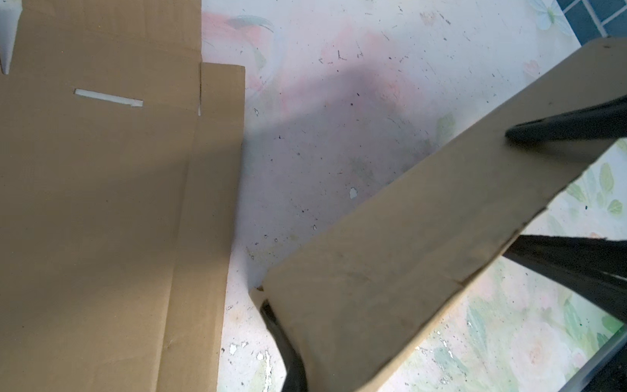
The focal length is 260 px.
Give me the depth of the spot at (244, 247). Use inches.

Maybe 9.7 inches.

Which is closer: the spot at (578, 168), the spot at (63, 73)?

The spot at (578, 168) is closest.

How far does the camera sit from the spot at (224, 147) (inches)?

It's 10.5 inches away.

